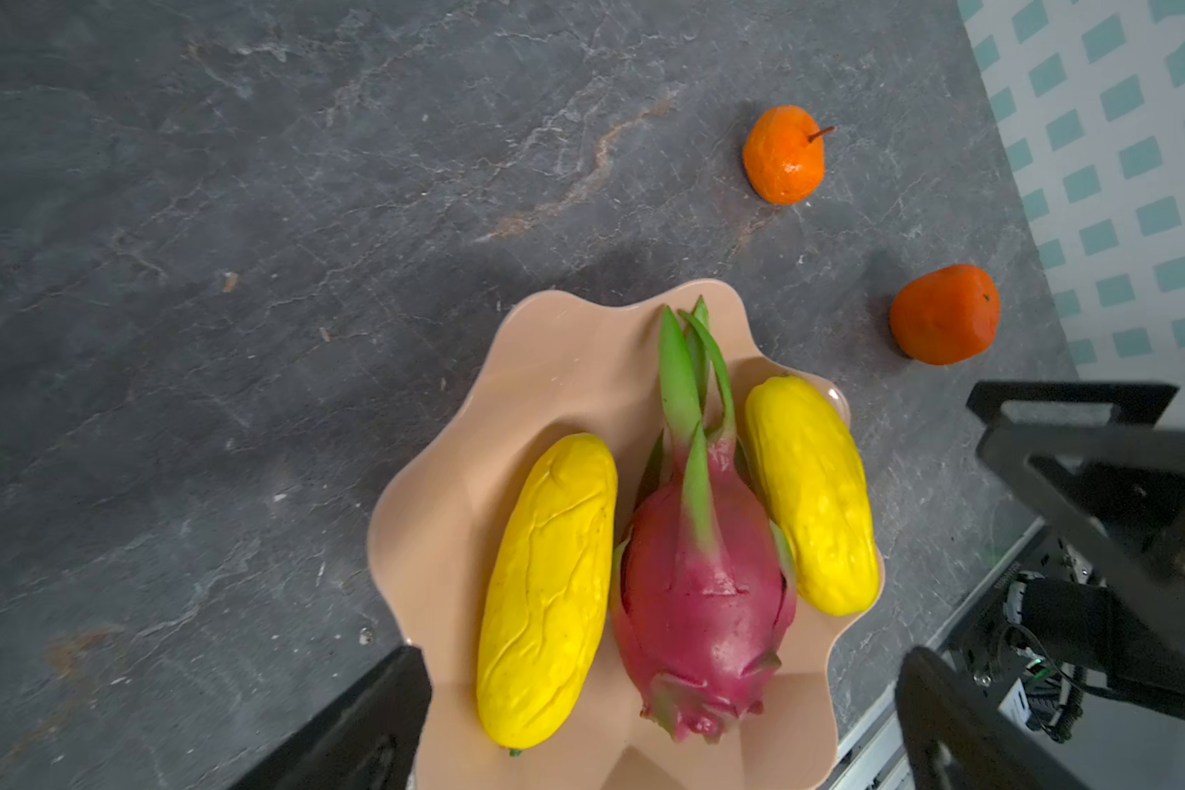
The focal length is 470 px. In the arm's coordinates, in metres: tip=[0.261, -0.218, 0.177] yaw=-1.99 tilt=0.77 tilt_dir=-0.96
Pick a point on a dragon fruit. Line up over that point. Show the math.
Dragon fruit: pixel (705, 582)
Where the gripper would land: (529, 590)
Error right in the picture ≈ 0.067 m
Error up in the picture ≈ 0.001 m
Picture right, in the arm's axes = (cos(yaw), sin(yaw)) = (cos(-1.99), sin(-1.99)) = (-0.407, -0.913)
Picture up, in the arm's axes = (-sin(yaw), cos(yaw)) = (0.913, -0.407)
Move = error right * picture right + error up * picture up = 0.067 * (-0.407, -0.913) + 0.001 * (0.913, -0.407) = (-0.026, -0.062) m
New position = tip + move = (0.261, -0.218) + (-0.026, -0.062) = (0.235, -0.280) m
Distance to move = sqrt((-0.026)^2 + (-0.062)^2) = 0.067 m
Already lined up (within 0.02 m)? 0.067 >= 0.02, so no
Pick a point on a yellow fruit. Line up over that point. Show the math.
Yellow fruit: pixel (550, 575)
Where the gripper would land: (529, 590)
Error right in the picture ≈ 0.008 m
Error up in the picture ≈ 0.005 m
Picture right, in the arm's axes = (cos(yaw), sin(yaw)) = (cos(-1.99), sin(-1.99)) = (-0.407, -0.913)
Picture up, in the arm's axes = (-sin(yaw), cos(yaw)) = (0.913, -0.407)
Move = error right * picture right + error up * picture up = 0.008 * (-0.407, -0.913) + 0.005 * (0.913, -0.407) = (0.001, -0.009) m
New position = tip + move = (0.261, -0.218) + (0.001, -0.009) = (0.262, -0.227) m
Distance to move = sqrt(0.001^2 + (-0.009)^2) = 0.009 m
Already lined up (within 0.02 m)? 0.009 < 0.02, so yes
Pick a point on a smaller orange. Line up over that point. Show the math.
Smaller orange: pixel (785, 148)
Where the gripper would land: (529, 590)
Error right in the picture ≈ 0.167 m
Error up in the picture ≈ 0.253 m
Picture right, in the arm's axes = (cos(yaw), sin(yaw)) = (cos(-1.99), sin(-1.99)) = (-0.407, -0.913)
Picture up, in the arm's axes = (-sin(yaw), cos(yaw)) = (0.913, -0.407)
Move = error right * picture right + error up * picture up = 0.167 * (-0.407, -0.913) + 0.253 * (0.913, -0.407) = (0.163, -0.255) m
New position = tip + move = (0.261, -0.218) + (0.163, -0.255) = (0.424, -0.473) m
Distance to move = sqrt(0.163^2 + (-0.255)^2) = 0.303 m
Already lined up (within 0.02 m)? 0.303 >= 0.02, so no
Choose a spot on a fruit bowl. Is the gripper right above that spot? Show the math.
Fruit bowl: pixel (606, 784)
Where the gripper would land: (529, 590)
Error right in the picture ≈ 0.042 m
Error up in the picture ≈ -0.084 m
Picture right, in the arm's axes = (cos(yaw), sin(yaw)) = (cos(-1.99), sin(-1.99)) = (-0.407, -0.913)
Picture up, in the arm's axes = (-sin(yaw), cos(yaw)) = (0.913, -0.407)
Move = error right * picture right + error up * picture up = 0.042 * (-0.407, -0.913) + (-0.084) * (0.913, -0.407) = (-0.094, -0.004) m
New position = tip + move = (0.261, -0.218) + (-0.094, -0.004) = (0.167, -0.222) m
Distance to move = sqrt((-0.094)^2 + (-0.004)^2) = 0.094 m
Lined up (within 0.02 m)? 0.094 >= 0.02, so no
